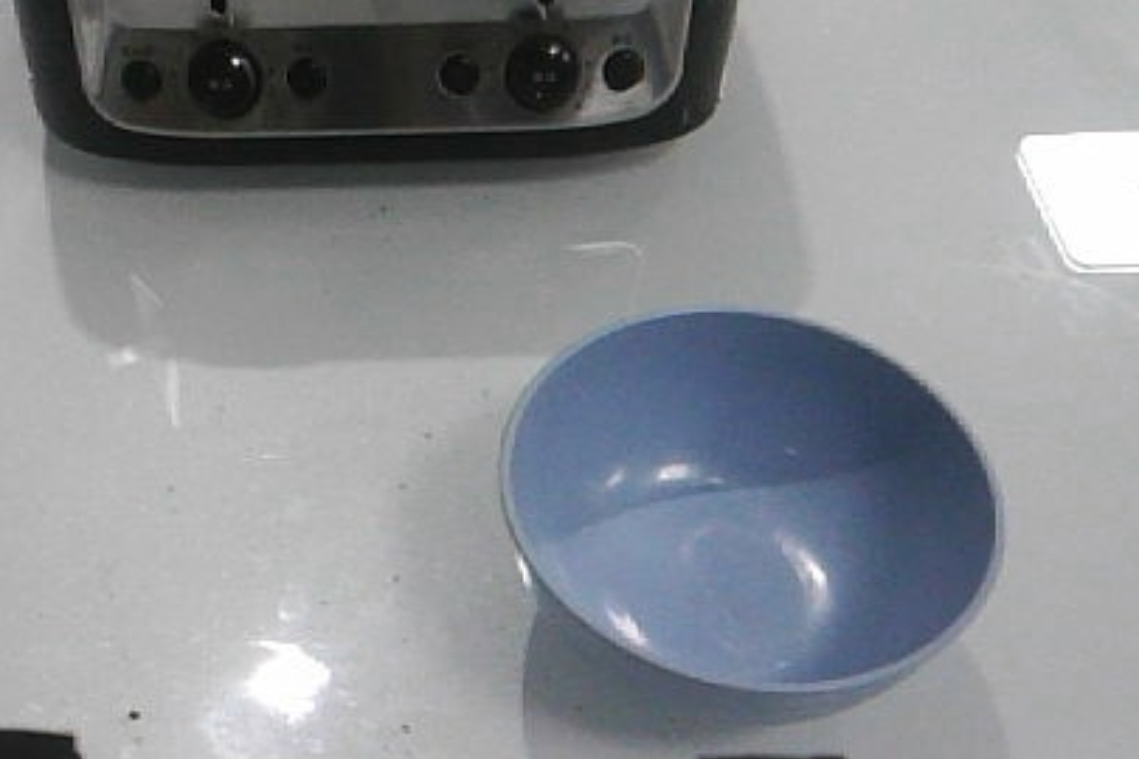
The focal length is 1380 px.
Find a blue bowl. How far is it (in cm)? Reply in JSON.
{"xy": [743, 496], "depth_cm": 43.1}
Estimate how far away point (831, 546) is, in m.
0.419
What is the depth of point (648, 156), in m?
0.546
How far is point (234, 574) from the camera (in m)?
0.423
